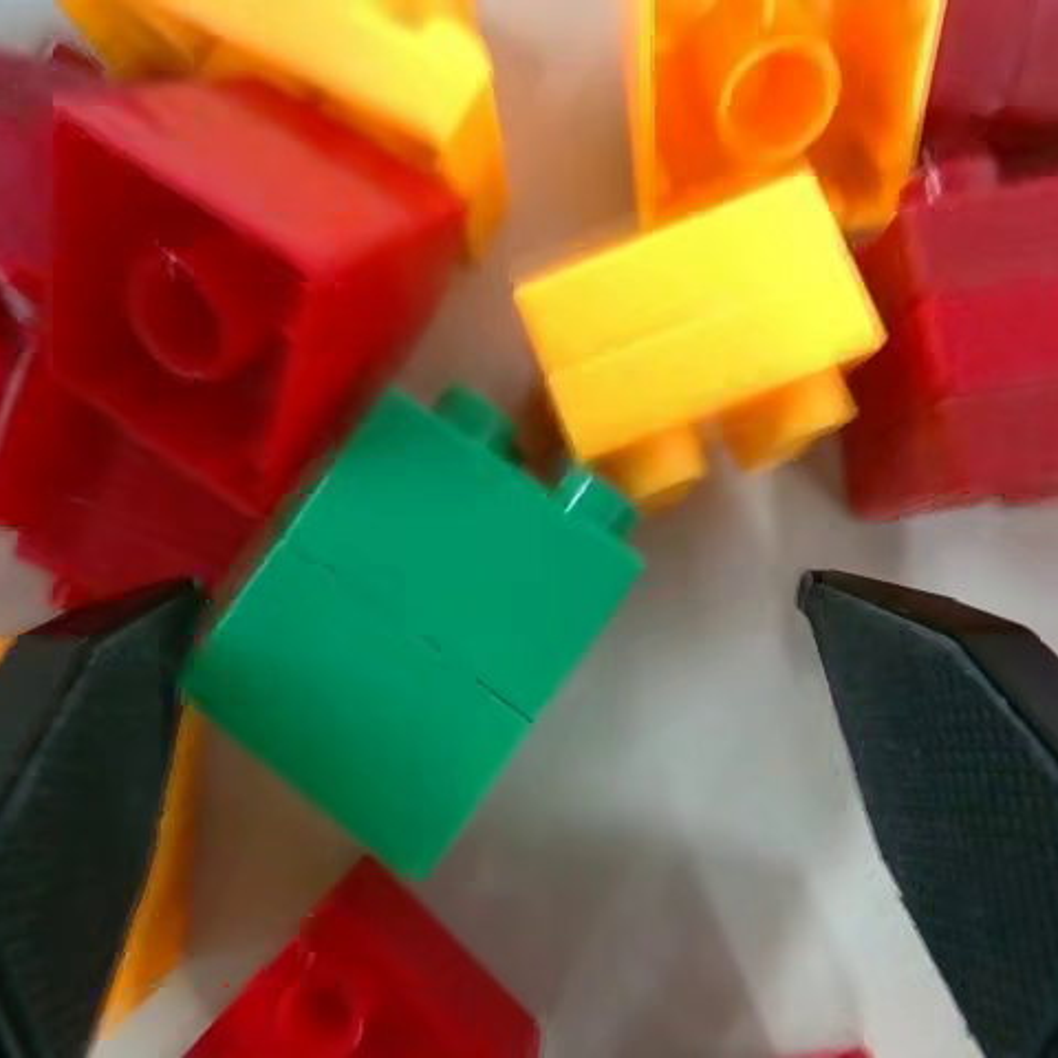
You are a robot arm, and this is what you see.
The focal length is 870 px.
Operator: Teleop here, how wide is the green block at (428,596) so I can set the jaws? Give it in centimetres. Format: JSON
Robot: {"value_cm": 3.1}
Operator: How far is the green block at (428,596) from where the picture was taken? Give it in centimetres. Format: JSON
Robot: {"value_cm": 8.6}
